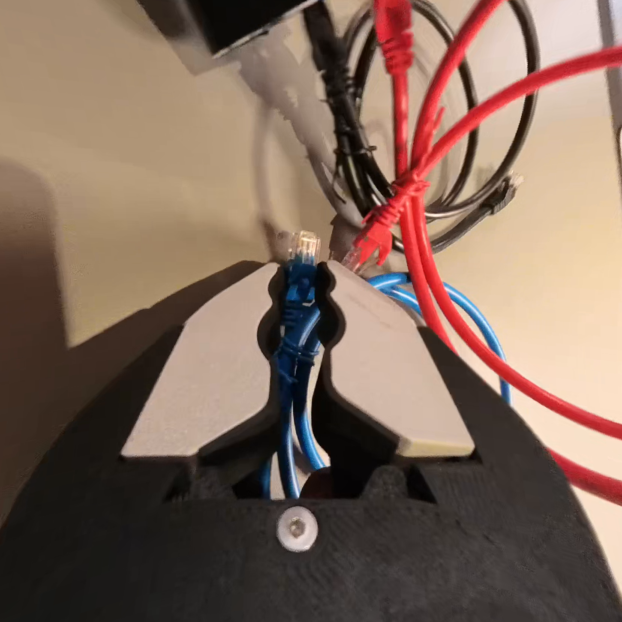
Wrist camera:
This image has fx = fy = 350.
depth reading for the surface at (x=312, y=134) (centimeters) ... 16.0
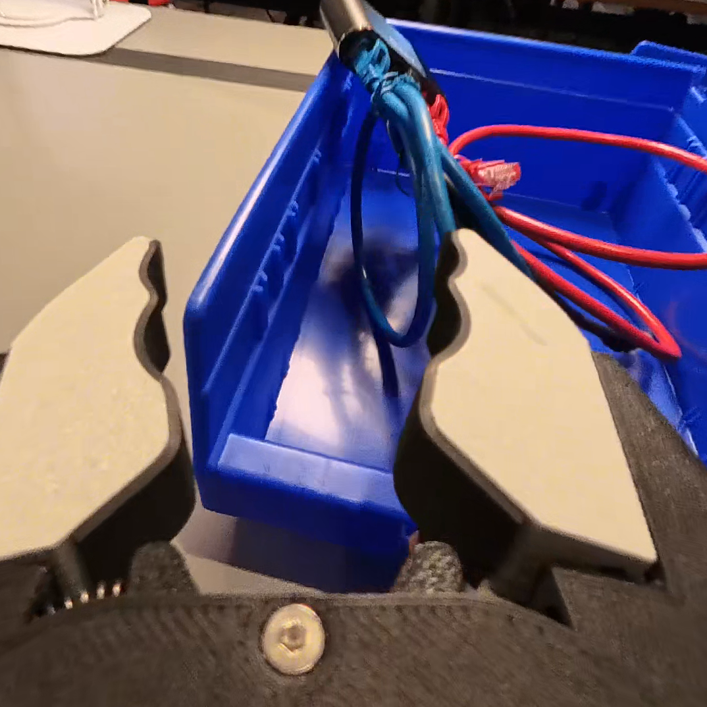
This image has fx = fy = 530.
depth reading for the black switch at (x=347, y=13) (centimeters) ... 23.5
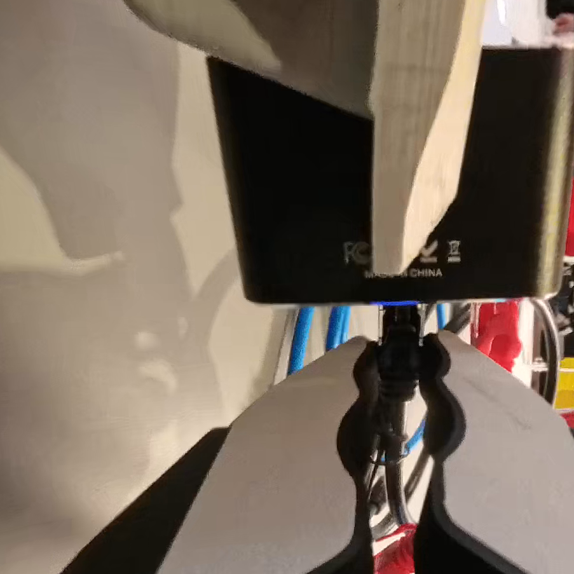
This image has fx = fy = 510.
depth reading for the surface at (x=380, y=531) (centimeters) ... 24.8
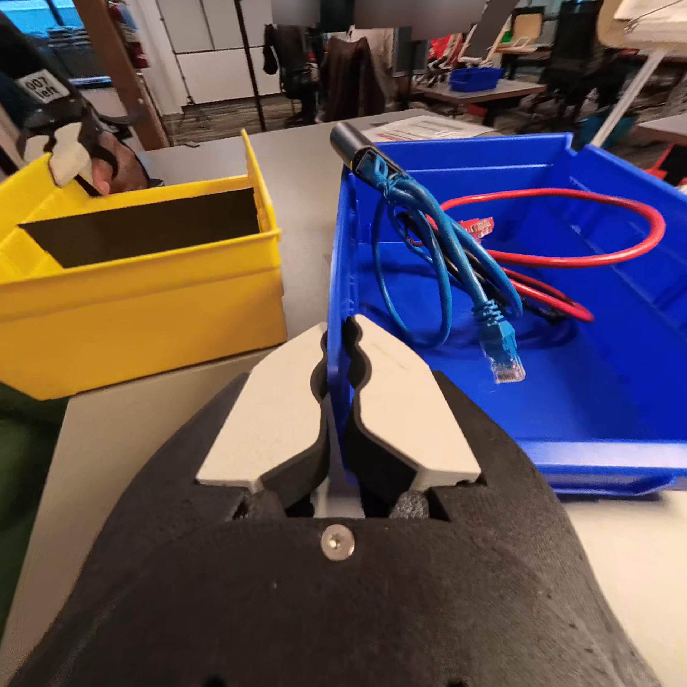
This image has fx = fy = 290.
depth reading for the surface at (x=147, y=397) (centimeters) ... 22.0
